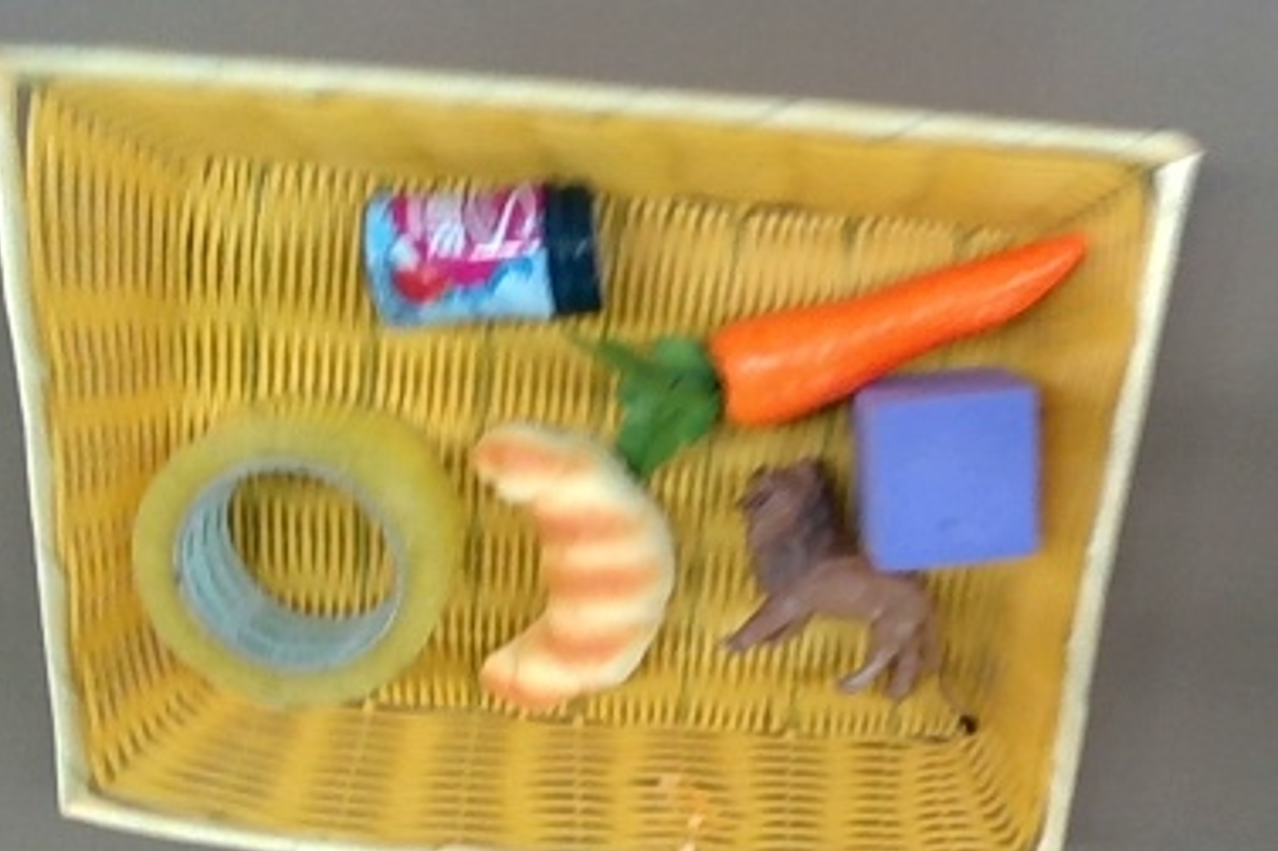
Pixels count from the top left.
**Question:** If the tape is handed over to where the carrot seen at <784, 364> sits, which way does it travel in the image, left or right? Answer in JSON.
**Answer:** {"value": "right"}

**Question:** In a 1x2 grid whose cells are indexed by increasing x, which cell contains the yellow basket seen at <174, 194>, column 0 or column 1? Answer in JSON.
**Answer:** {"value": "column 0"}

**Question:** A lid slides in horizontally and hides the tape only after hiding the carrot. From which side of the image does it enter: right or left? Answer in JSON.
**Answer:** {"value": "right"}

**Question:** Of the two upright gridlines in a rule-of-thirds overlay, which one, left or right, is closer to the yellow basket seen at <174, 194>? Answer in JSON.
**Answer:** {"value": "left"}

**Question:** If a gripper can open just wide enough to grasp the yellow basket seen at <174, 194>, can it open wide enough to grasp the tape? Answer in JSON.
**Answer:** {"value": "yes"}

**Question:** Claim one says the tape is the smaller object; claim two says the yellow basket seen at <174, 194> is the smaller object. Which is wrong, claim two or claim one? Answer in JSON.
**Answer:** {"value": "claim two"}

